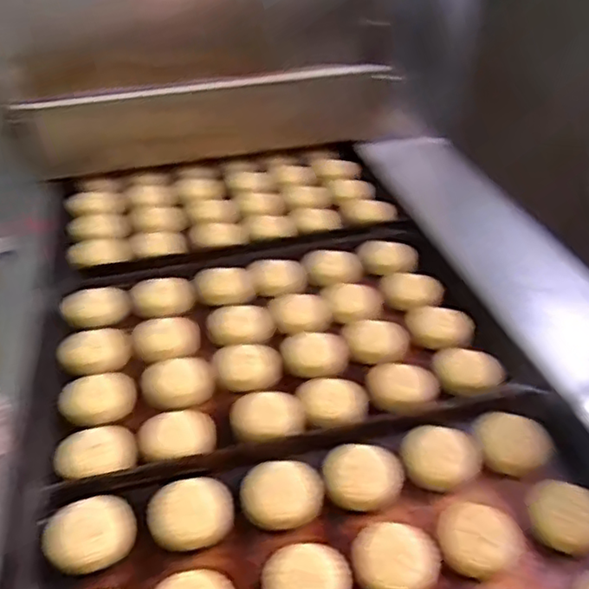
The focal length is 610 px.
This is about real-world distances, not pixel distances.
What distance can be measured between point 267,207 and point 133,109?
12.20 inches

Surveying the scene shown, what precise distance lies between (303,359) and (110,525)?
31.8 cm

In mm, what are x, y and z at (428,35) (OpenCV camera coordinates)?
(275, -532, 1259)

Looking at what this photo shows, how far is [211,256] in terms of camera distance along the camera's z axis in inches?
39.43

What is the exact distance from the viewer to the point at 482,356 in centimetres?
80.6

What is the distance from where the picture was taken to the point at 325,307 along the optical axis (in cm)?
91.5

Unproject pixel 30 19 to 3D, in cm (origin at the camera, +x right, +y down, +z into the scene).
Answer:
(-45.7, -47.7, 106.4)

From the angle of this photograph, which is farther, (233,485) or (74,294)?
(74,294)

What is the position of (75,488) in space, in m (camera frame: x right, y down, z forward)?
(-0.235, 0.208, 0.658)

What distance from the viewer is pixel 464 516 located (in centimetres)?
62.6

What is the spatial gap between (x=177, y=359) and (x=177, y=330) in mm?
46

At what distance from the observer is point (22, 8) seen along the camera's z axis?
105.5 centimetres

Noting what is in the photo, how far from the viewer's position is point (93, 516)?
2.022 ft

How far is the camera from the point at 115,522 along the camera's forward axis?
24.45 inches

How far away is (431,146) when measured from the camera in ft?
4.08

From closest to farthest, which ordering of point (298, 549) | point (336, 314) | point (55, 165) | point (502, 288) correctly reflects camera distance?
point (298, 549)
point (336, 314)
point (502, 288)
point (55, 165)

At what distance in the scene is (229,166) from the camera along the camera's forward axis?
4.159 ft

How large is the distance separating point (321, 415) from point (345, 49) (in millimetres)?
778

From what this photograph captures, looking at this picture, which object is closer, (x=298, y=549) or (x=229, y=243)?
(x=298, y=549)

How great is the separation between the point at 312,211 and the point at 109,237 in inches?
14.13

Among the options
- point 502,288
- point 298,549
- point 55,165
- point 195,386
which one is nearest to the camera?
point 298,549

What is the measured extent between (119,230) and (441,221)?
572 millimetres

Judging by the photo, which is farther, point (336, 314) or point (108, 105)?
point (108, 105)
